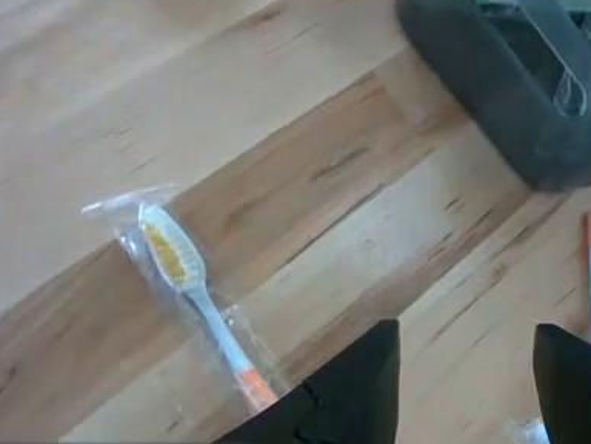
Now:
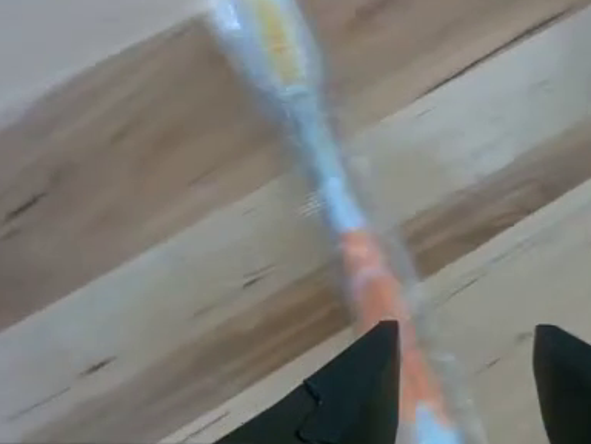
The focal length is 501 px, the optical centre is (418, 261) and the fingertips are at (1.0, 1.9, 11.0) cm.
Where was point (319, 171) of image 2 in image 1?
[213, 335]
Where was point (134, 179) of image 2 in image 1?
[74, 365]
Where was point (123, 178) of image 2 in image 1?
[65, 365]
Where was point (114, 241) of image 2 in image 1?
[59, 415]
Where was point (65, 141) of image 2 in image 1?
[19, 344]
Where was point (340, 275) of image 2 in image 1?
[239, 406]
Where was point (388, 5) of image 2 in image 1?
[251, 207]
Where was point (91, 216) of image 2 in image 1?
[40, 400]
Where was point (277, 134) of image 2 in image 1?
[178, 315]
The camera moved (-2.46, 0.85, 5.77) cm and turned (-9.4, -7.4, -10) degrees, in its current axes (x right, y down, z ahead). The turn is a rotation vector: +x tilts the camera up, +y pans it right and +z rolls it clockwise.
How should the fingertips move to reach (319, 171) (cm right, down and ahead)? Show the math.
Same point in image 1: (213, 335)
Lens distortion: small
With the camera's turn undone = (213, 335) rotated by (9.4, 7.4, 10) degrees = (284, 222)
Disparity in y = 222 - 171 = 51 px
Pixels from centre = 222 - 261 = -39 px
Depth = (focal length * move down - pixels from centre * move ahead) / disparity = (501 * 0.85 - (-39) * 5.77) / 51 = (425.85 - (-225.03)) / 51 = 650.88 / 51 = 12.8 cm
Right of the camera = (x - centre x) * depth / focal length = (319 - 418) * 12.8 / 501 = -2.5 cm
Down from the camera = (y - centre y) * depth / focal length = (171 - 261) * 12.8 / 501 = -2.3 cm
Offset = (right, down, depth) - fingertips = (-2.5, -2.3, 12.8) - (1.0, 1.9, 11.0) = (-3.5, -4.2, 1.8) cm
If I closed now, would that point be between the fingertips? no
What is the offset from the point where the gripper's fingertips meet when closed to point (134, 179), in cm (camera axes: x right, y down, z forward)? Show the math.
Same point in image 1: (74, 365)
Lens distortion: small
With the camera's turn undone = (74, 365) rotated by (9.4, 7.4, 10) degrees = (160, 227)
Disparity in y = 227 - 179 = 48 px
Pixels from centre = 227 - 261 = -34 px
Depth = (focal length * move down - pixels from centre * move ahead) / disparity = (501 * 0.85 - (-34) * 5.77) / 48 = (425.85 - (-196.18)) / 48 = 622.03 / 48 = 13.0 cm
Right of the camera = (x - centre x) * depth / focal length = (134 - 418) * 13.0 / 501 = -7.4 cm
Down from the camera = (y - centre y) * depth / focal length = (179 - 261) * 13.0 / 501 = -2.1 cm
Offset = (right, down, depth) - fingertips = (-7.4, -2.1, 13.0) - (1.0, 1.9, 11.0) = (-8.4, -4.0, 2.0) cm
If I closed now, would that point be between the fingertips? no
